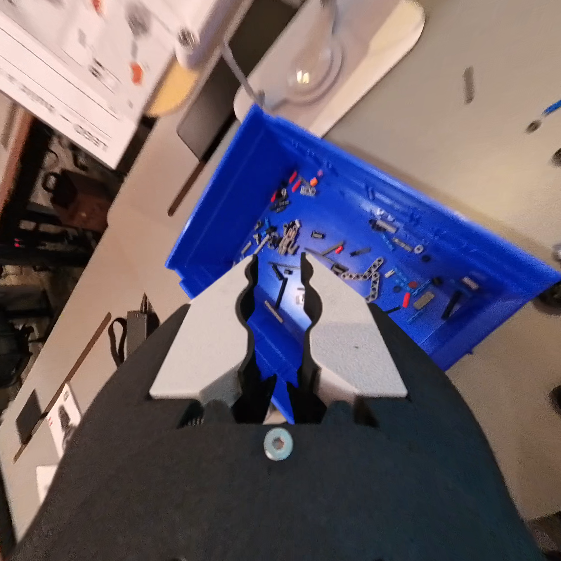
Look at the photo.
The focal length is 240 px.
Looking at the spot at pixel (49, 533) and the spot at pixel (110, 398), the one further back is the spot at pixel (110, 398).
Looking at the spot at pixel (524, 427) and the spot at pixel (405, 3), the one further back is the spot at pixel (405, 3).
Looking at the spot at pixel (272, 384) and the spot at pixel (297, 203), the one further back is the spot at pixel (297, 203).
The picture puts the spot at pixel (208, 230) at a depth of 30.2 cm.
